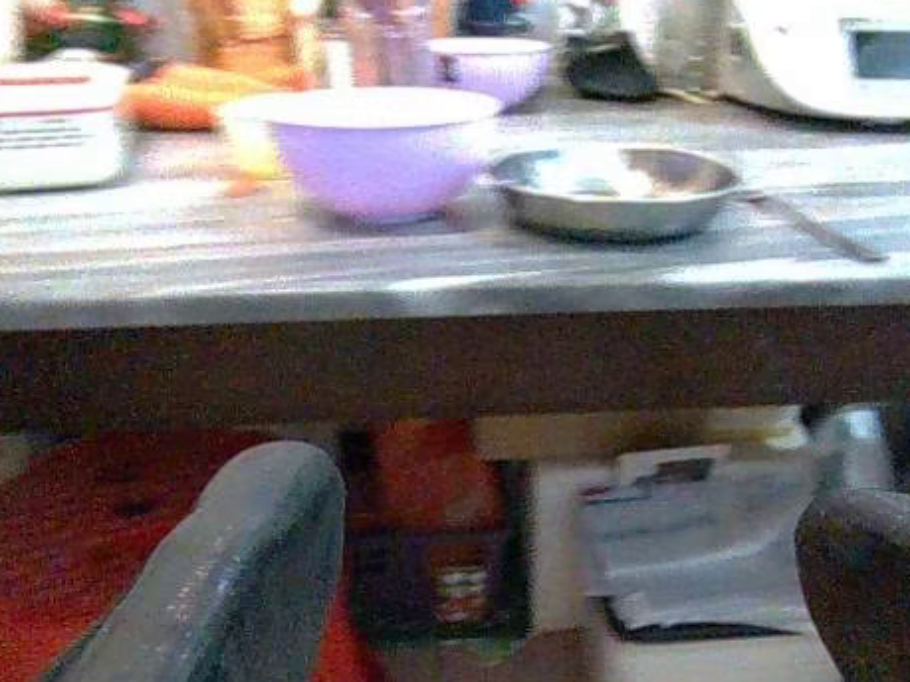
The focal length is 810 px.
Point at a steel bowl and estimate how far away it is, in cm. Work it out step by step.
Location: (601, 207)
Edges: (498, 188), (727, 196)
Span in the image = √((727 - 498)² + (196 - 188)²) = 229 px
Actual span ≈ 13.0 cm
Distance from the camera = focal length · actual span / span in the image = 810 · 13.0 / 229 = 46.0 cm
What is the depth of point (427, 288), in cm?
40.8
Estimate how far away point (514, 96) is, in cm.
82.7
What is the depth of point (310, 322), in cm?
40.4
